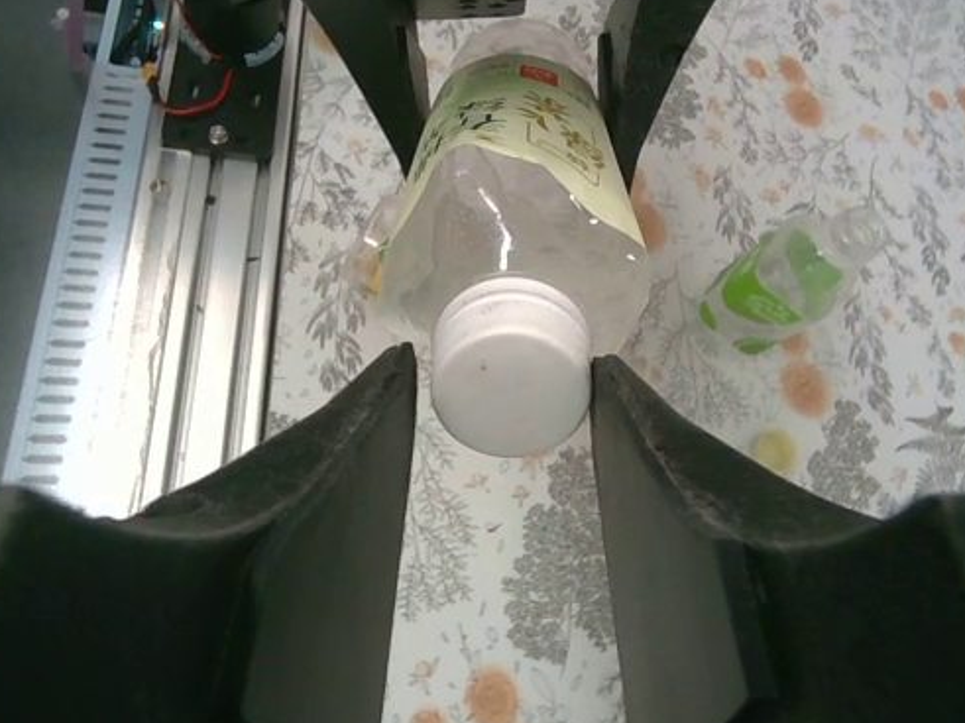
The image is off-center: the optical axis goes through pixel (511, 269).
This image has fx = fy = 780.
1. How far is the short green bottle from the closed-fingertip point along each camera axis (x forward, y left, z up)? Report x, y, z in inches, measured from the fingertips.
(12.9, -6.4, 0.4)
